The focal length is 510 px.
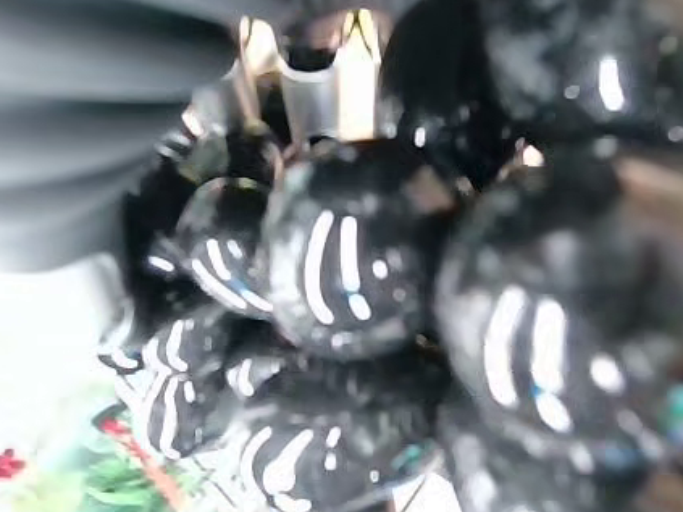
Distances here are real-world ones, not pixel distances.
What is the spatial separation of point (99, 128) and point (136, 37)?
0.40 inches

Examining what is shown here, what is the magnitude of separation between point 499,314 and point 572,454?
12 millimetres

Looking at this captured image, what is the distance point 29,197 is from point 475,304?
43 millimetres

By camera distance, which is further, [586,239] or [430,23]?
[430,23]

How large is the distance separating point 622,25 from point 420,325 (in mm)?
31

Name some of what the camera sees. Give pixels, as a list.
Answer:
- black grapes (541,318)

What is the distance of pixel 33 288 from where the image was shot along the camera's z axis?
0.061 m

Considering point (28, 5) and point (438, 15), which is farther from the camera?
point (438, 15)

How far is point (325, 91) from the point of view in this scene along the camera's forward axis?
0.317 feet

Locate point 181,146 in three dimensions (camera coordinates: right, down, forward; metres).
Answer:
(-0.027, -0.018, 0.086)

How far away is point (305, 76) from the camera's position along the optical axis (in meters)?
0.093

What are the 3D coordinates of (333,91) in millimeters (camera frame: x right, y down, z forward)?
(-2, -31, 98)

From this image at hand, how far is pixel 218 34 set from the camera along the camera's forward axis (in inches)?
1.84

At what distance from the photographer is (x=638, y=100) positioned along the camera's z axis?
4.5 centimetres

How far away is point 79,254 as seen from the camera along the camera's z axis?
2.34 inches

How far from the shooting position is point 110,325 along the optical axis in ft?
0.234

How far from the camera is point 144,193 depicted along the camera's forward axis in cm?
7.5
